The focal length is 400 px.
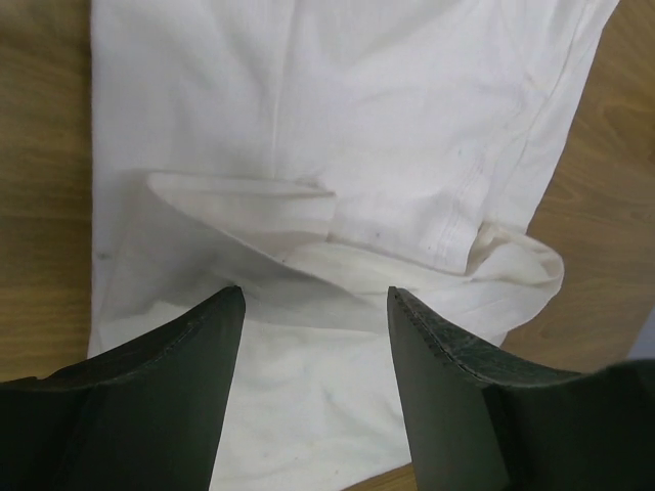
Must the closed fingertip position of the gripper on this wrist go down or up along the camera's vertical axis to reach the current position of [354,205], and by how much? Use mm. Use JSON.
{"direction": "up", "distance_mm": 40}

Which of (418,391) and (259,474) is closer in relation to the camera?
(418,391)

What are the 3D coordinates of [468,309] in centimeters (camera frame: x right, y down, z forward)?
(9.6, 4.0, 27.8)

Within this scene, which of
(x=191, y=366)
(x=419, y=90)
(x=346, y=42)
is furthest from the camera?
(x=419, y=90)

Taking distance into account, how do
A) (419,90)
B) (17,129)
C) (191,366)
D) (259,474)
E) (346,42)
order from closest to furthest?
(191,366) → (17,129) → (346,42) → (419,90) → (259,474)

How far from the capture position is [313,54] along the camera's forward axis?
17.0 cm

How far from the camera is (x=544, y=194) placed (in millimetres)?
315

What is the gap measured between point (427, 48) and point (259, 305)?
15.1 centimetres

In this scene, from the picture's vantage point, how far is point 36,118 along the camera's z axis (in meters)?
0.128

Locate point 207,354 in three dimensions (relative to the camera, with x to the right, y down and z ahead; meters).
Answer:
(-0.032, 0.027, 0.105)

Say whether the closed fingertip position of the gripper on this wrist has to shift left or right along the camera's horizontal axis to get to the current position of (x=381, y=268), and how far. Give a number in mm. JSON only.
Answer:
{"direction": "right", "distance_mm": 34}

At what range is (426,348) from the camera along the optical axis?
0.089 metres

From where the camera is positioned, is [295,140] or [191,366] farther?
[295,140]

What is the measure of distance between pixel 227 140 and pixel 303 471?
0.715ft

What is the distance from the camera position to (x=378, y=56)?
0.186 metres

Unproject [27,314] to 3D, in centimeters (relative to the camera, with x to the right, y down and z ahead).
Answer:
(-11.3, 2.4, 14.8)

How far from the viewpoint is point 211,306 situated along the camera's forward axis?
119 millimetres

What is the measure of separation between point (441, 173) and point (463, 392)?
0.602ft

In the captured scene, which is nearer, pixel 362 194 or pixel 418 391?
pixel 418 391

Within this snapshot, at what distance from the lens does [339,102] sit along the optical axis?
18.4 cm

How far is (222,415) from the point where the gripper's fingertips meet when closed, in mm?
52

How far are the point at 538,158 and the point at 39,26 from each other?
281 mm

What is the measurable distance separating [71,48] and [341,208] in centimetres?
12.5

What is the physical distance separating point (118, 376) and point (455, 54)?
21.2cm

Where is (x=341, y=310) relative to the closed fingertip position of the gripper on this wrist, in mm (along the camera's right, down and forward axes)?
(12, 16, 69)

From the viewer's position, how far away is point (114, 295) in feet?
0.511

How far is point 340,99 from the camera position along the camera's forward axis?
184 mm
